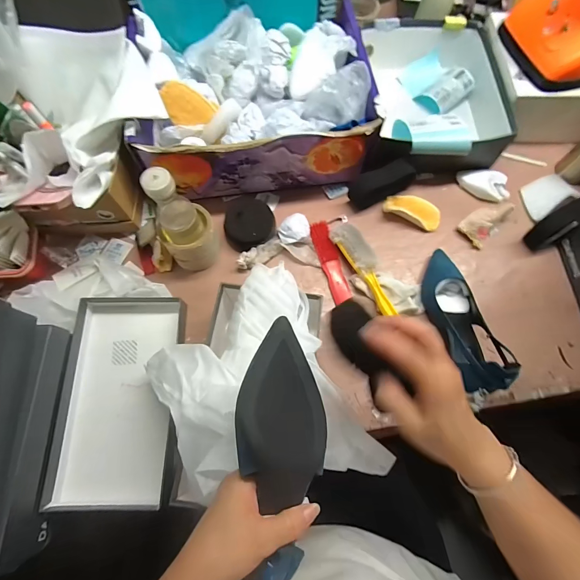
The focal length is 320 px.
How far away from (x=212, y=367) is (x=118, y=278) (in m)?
0.27

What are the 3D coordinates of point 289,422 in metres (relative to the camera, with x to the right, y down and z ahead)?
(-0.001, 0.114, 0.274)

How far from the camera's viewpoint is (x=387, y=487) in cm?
44.7

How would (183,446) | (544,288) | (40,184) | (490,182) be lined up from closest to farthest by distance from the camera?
(183,446) < (40,184) < (544,288) < (490,182)

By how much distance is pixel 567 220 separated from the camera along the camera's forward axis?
1.886 ft

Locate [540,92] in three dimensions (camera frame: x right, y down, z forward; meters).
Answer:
(0.443, -0.347, 0.584)

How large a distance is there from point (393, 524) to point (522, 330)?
38.3cm

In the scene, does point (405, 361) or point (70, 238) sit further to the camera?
point (70, 238)

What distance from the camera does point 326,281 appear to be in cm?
58.1

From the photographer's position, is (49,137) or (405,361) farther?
(49,137)

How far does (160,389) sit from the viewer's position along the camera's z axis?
0.42m

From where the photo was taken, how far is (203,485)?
0.31 m

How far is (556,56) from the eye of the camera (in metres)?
0.56

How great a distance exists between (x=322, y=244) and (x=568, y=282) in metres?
0.44

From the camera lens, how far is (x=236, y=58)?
1.977 ft

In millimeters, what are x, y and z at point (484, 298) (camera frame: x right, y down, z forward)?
(352, 17, 585)

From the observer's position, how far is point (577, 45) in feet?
1.83

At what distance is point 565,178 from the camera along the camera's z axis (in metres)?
0.65

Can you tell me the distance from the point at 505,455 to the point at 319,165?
499mm

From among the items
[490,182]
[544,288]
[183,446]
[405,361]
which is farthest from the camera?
[490,182]

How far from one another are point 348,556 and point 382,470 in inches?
3.87

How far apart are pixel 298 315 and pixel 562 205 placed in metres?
0.54

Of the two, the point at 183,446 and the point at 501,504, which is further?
the point at 183,446
